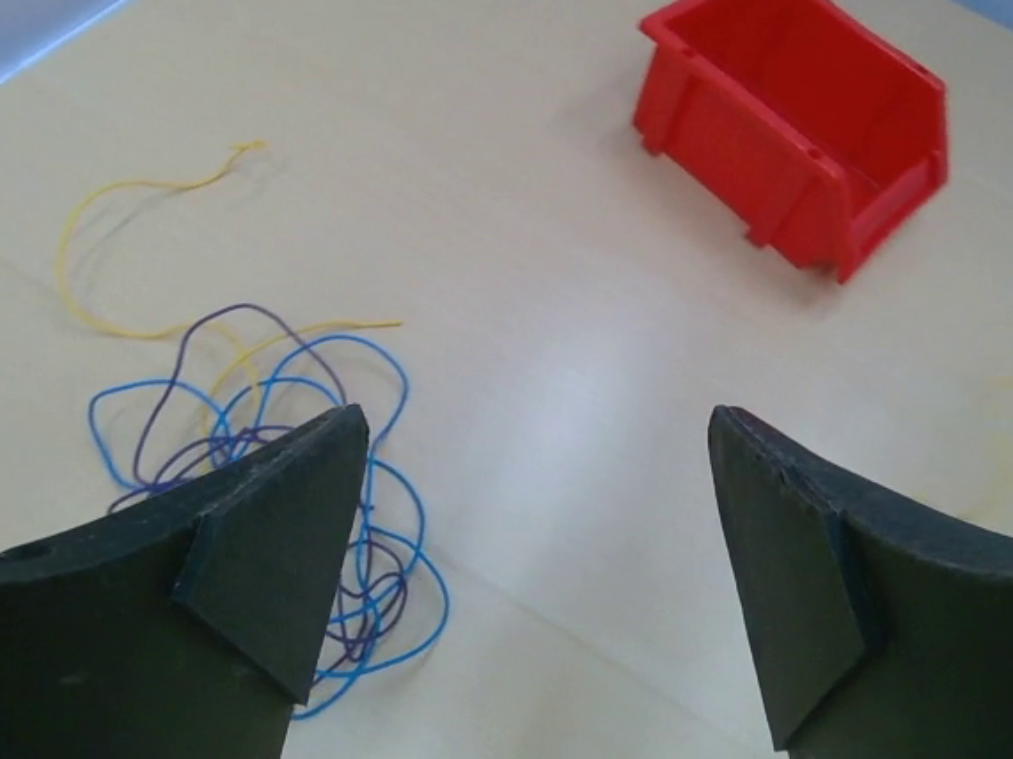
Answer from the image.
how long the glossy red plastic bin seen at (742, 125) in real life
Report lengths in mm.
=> 188 mm.
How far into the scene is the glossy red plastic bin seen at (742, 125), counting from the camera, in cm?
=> 37.8 cm.
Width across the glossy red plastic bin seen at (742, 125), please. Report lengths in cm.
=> 13.0 cm.
